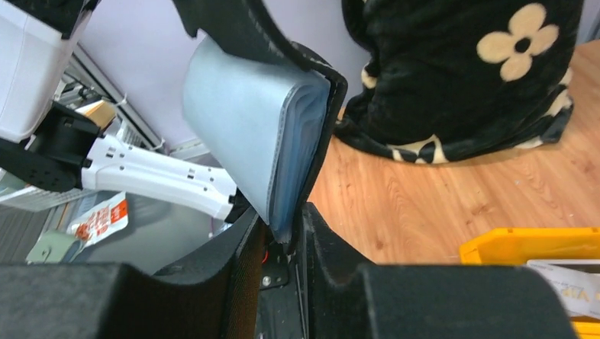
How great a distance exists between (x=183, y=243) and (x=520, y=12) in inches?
25.25

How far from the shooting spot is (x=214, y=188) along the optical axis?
457 millimetres

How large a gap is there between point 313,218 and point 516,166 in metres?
0.563

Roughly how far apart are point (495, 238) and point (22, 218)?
8.694 ft

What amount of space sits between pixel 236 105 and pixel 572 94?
0.730m

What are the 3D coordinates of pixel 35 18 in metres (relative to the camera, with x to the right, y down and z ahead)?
(-0.205, -0.117, 0.250)

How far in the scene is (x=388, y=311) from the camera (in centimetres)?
3.1

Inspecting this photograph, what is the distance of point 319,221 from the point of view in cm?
11.7

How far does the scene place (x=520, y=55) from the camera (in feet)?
1.454

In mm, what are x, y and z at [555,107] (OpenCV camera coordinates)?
(425, -104, 544)

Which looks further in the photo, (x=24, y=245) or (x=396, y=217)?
(x=24, y=245)

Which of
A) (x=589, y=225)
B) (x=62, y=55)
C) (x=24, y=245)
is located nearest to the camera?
(x=62, y=55)

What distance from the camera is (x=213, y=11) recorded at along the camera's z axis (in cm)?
11.2

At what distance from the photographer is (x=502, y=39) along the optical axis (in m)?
0.427

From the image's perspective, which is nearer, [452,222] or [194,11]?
[194,11]

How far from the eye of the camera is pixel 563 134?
0.565 m

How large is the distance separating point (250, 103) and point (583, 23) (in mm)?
883

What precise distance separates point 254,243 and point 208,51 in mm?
86

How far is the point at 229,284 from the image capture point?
0.230 feet

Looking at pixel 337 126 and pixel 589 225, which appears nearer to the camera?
pixel 589 225

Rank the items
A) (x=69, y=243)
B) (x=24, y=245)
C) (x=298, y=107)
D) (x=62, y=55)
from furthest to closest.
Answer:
(x=24, y=245) > (x=69, y=243) > (x=62, y=55) > (x=298, y=107)

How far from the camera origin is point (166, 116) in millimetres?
751

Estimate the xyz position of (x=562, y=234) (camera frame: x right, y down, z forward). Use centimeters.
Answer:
(31.9, 7.9, 39.8)
